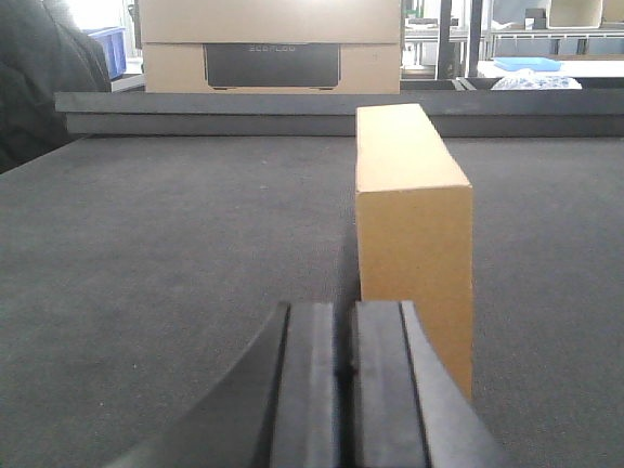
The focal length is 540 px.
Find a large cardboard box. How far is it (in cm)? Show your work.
Position in the image: (265, 29)
Endpoints: (140, 30), (401, 30)
Size in pixels = 401 - 140 = 261 px
Physical size ≈ 48.2 cm
Distance = focal length × physical size / size in pixels = 540 × 48.2 / 261 = 99.7 cm
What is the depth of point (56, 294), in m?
0.47
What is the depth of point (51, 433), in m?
0.32
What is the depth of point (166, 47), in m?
1.01
